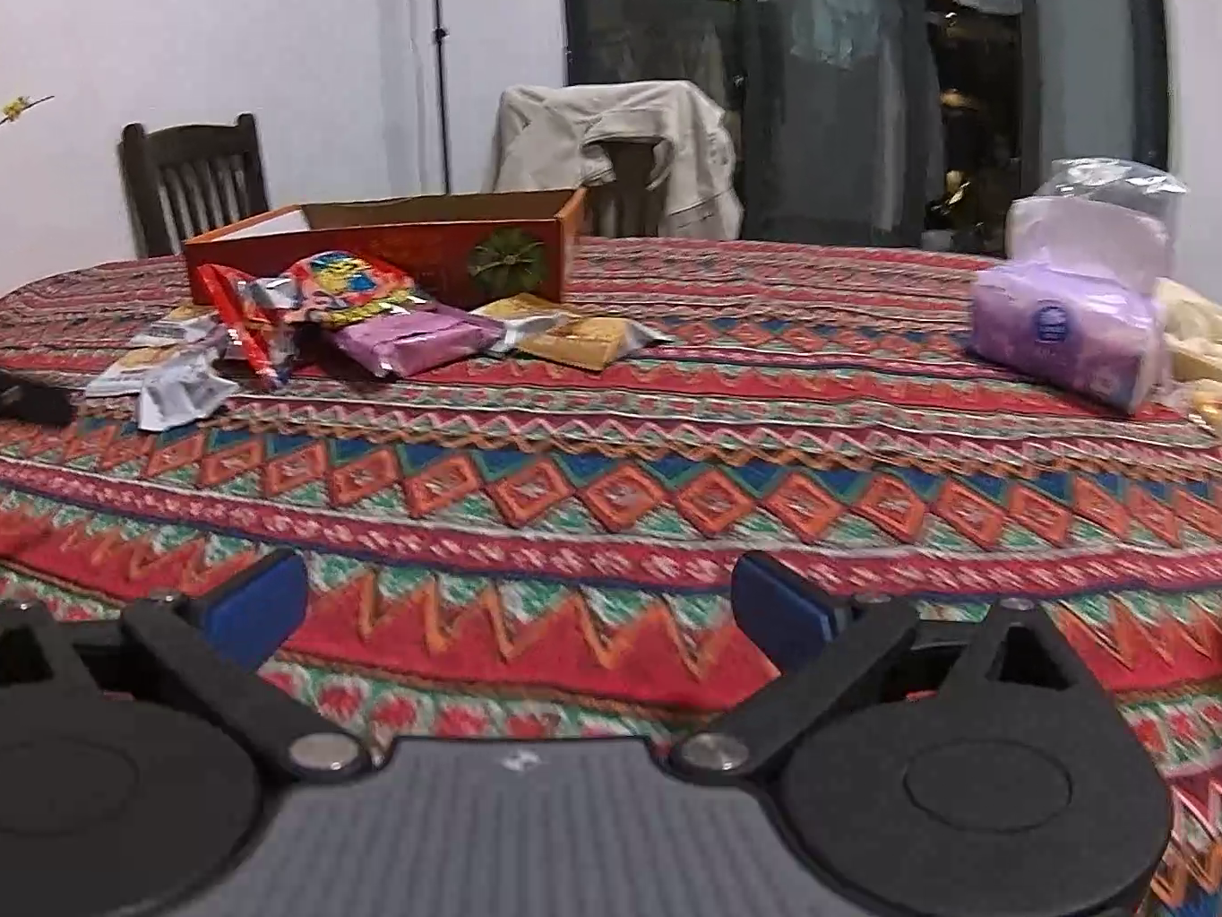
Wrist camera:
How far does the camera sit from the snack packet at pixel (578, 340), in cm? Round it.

About 39 centimetres.

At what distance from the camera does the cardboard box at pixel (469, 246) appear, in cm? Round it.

About 47 centimetres.

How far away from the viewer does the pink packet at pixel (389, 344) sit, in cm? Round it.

About 37 centimetres.

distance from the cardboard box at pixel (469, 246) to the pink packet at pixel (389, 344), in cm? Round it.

About 13 centimetres.

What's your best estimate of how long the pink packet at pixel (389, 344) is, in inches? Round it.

About 4 inches.

